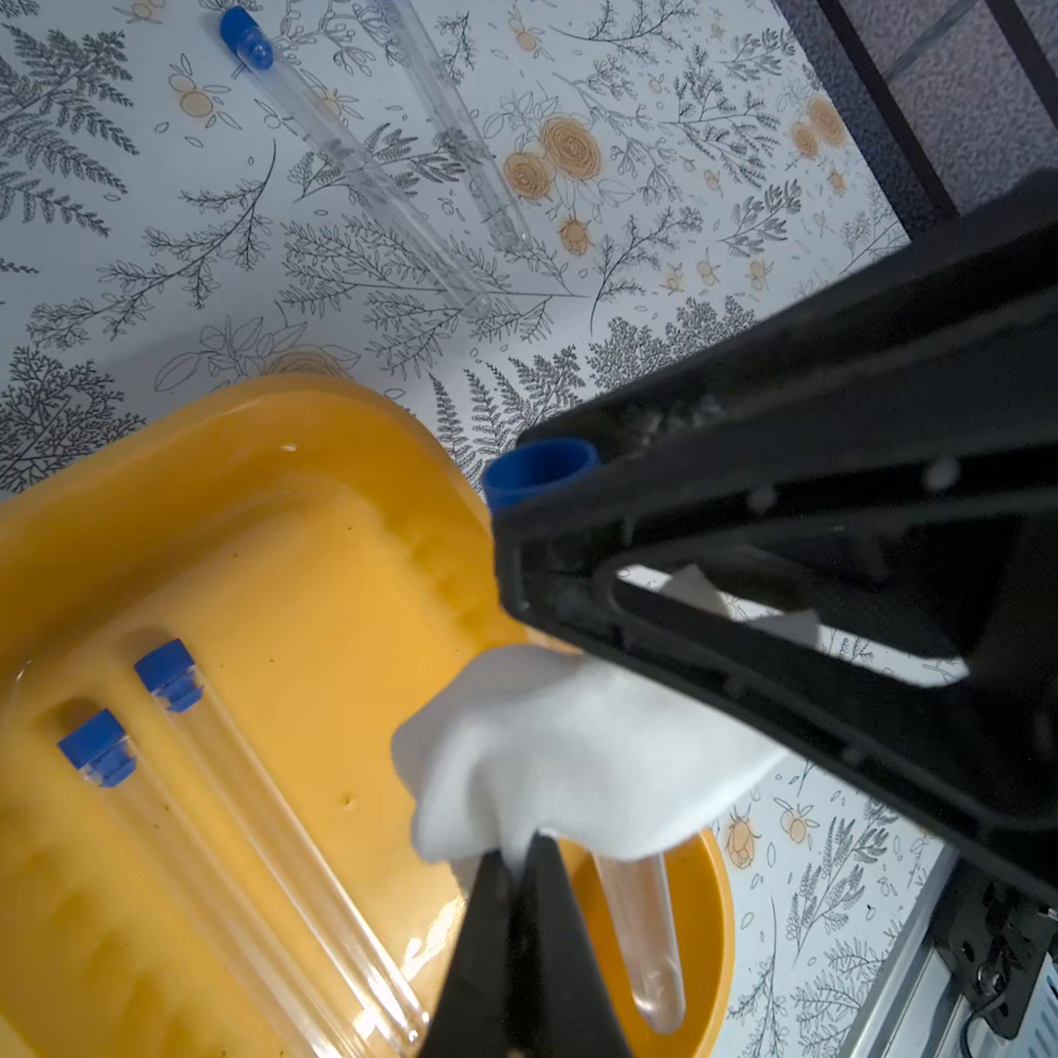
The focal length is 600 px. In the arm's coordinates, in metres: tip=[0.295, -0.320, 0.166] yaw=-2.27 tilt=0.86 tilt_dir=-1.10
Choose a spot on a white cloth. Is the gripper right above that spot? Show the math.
White cloth: at (574, 742)
Spot straight below the gripper: (353, 787)
Gap right in the image ≈ 0.006 m
Gap up in the image ≈ 0.017 m
Image right, in the arm's axes = (cos(yaw), sin(yaw)) = (cos(-2.27), sin(-2.27)) = (-0.644, -0.765)
Image up, in the arm's axes = (-sin(yaw), cos(yaw)) = (0.765, -0.644)
Move = gap right × image right + gap up × image up = 0.006 × (-0.644, -0.765) + 0.017 × (0.765, -0.644) = (0.009, -0.016) m
Goal = tip + move = (0.295, -0.320) + (0.009, -0.016) = (0.304, -0.336) m
Distance to move = √(0.009² + (-0.016)²) = 0.018 m
Lined up (within 0.02 m)? 0.018 < 0.02, so yes
